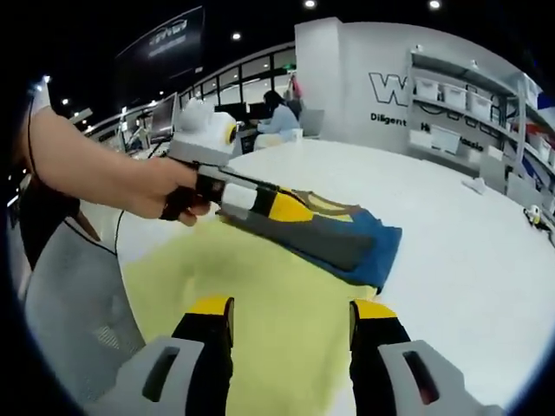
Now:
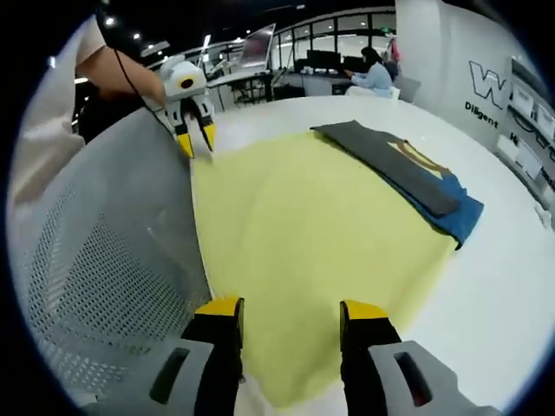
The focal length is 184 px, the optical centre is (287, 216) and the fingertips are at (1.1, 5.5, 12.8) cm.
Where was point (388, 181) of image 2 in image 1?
[294, 251]
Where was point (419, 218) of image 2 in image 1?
[332, 279]
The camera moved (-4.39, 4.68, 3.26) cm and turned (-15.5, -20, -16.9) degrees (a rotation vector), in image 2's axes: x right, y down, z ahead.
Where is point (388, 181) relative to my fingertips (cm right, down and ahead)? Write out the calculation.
In image 1: (294, 251)
Lens distortion: too large to triangulate
Estimated depth ≈ 23.7 cm
Right of the camera ≈ 14.8 cm
Down from the camera ≈ -5.2 cm
From the fingertips = (right, down, depth) - fingertips = (14.8, -5.2, 23.7) - (1.1, 5.5, 12.8) = (13.7, -10.7, 10.9) cm
Is that point where the fingertips would close? no
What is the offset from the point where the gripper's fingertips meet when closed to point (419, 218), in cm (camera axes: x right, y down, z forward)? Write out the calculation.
In image 1: (332, 279)
Lens distortion: too large to triangulate
Estimated depth ≈ 18.7 cm
Right of the camera ≈ 16.4 cm
Down from the camera ≈ 0.2 cm
From the fingertips = (right, down, depth) - fingertips = (16.4, 0.2, 18.7) - (1.1, 5.5, 12.8) = (15.3, -5.3, 5.9) cm
Is that point where the fingertips would close? no
